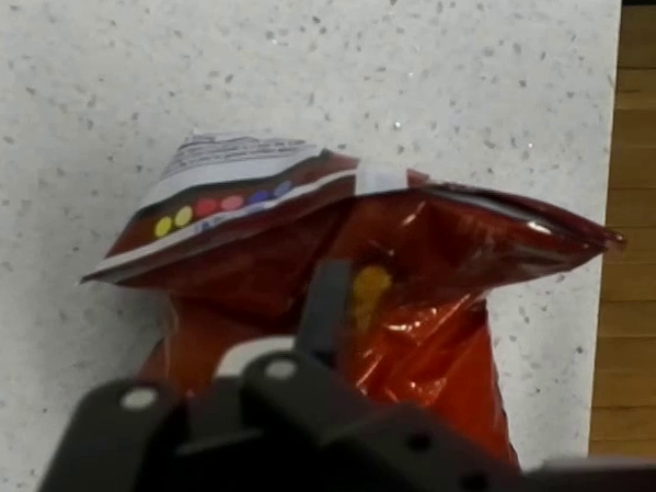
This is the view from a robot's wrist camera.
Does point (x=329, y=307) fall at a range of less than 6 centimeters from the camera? nope
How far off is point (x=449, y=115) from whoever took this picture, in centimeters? roughly 24.0 centimeters
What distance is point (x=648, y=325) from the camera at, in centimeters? roughly 116.6 centimeters
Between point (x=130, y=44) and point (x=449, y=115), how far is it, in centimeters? roughly 9.6 centimeters
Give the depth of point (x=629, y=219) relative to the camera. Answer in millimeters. roughly 1116 millimeters
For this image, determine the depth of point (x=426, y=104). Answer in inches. roughly 9.4 inches
